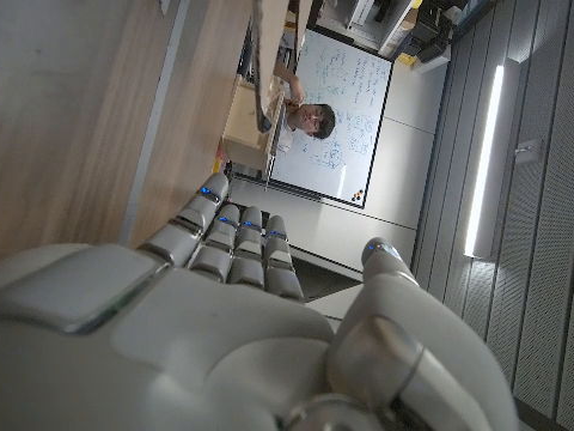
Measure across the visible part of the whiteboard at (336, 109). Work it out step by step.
Physical size: about 114.4 cm
Edge pixels: (317, 193), (351, 46)
Size in the image = sqrt((351 - 317)^2 + (193 - 46)^2) = 151 px
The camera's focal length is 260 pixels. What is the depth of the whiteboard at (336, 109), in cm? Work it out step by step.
Depth = focal length * physical size / size in the image = 260 * 114.4 / 151 = 197.0 cm
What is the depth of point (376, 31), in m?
2.240
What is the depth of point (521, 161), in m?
1.578
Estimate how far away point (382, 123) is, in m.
2.167
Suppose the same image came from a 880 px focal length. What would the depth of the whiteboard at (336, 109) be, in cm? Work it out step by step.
Depth = focal length * physical size / size in the image = 880 * 114.4 / 151 = 666.7 cm
